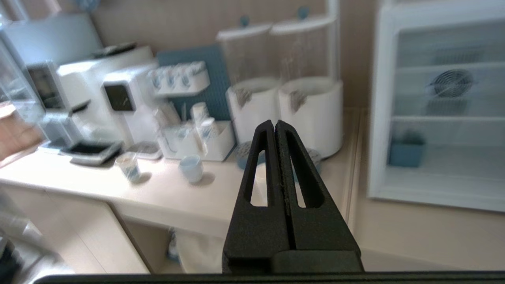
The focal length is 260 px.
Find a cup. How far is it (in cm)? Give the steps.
Location: (190, 165)
Edge pixels: (188, 156), (194, 183)
Span in the image = sqrt((194 - 188)**2 + (183 - 156)**2) = 28 px
Physical span ~ 9.9 cm
Depth = focal length * physical span / span in the image = 260 * 9.9 / 28 = 91.9 cm
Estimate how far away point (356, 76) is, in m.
1.067
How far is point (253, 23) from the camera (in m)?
1.108
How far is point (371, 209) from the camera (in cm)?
66.2
